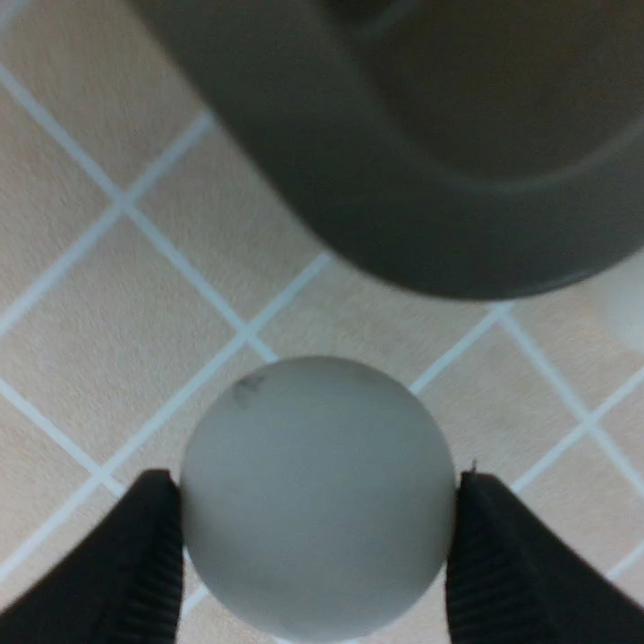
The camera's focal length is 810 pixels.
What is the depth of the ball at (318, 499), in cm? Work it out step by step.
Real span ≈ 3.6 cm
Edges: (182, 499), (454, 499)
Span in pixels = 454 - 182 = 272 px
Depth = focal length × real span / span in pixels = 810 × 3.6 / 272 = 10.7 cm
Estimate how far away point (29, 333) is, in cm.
17.2
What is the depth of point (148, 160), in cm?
16.4
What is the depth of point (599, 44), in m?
0.097
